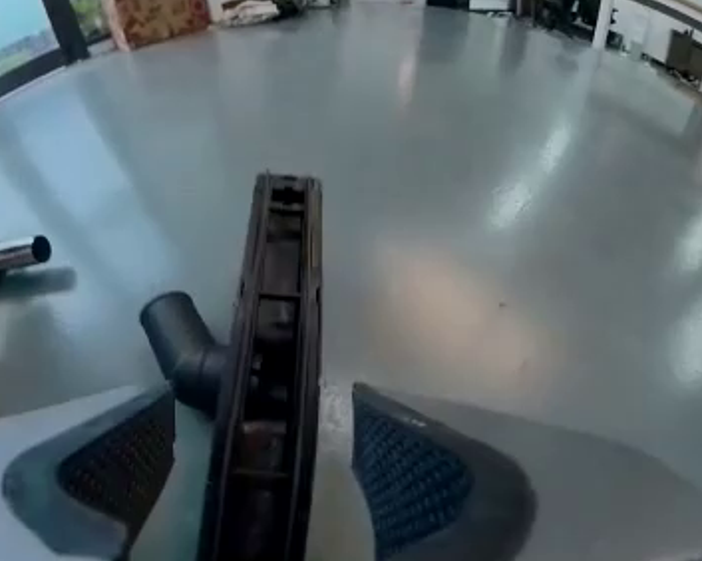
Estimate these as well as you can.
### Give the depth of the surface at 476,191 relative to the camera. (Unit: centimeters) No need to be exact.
That's 30 cm.

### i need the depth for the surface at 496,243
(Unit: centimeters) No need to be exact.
26 cm, roughly.

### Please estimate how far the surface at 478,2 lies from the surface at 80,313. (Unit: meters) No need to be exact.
Looks like 5.95 m.

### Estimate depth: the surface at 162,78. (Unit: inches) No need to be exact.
I'd say 24 in.

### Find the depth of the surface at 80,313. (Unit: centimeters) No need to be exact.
That's 19 cm.

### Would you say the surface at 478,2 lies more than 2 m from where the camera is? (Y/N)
Y

